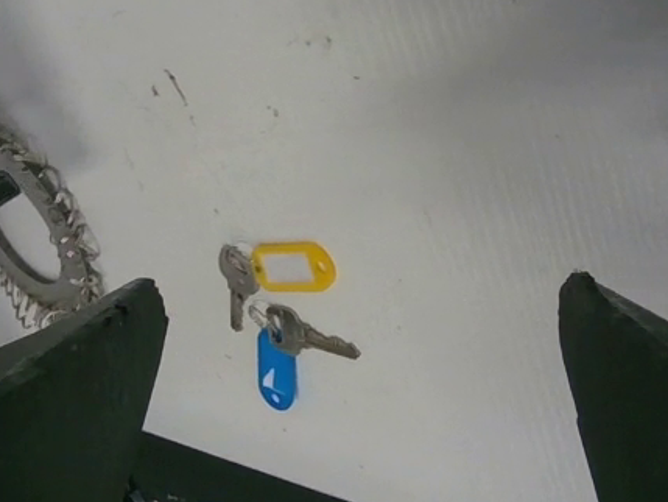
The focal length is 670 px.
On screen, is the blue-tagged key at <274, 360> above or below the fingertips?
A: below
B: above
A
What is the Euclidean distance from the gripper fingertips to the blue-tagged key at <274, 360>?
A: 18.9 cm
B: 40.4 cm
A
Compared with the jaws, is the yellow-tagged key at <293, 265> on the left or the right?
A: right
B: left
B
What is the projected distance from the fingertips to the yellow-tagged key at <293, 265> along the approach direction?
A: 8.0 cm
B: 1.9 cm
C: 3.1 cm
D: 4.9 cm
A
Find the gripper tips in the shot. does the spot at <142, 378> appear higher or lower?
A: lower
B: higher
A
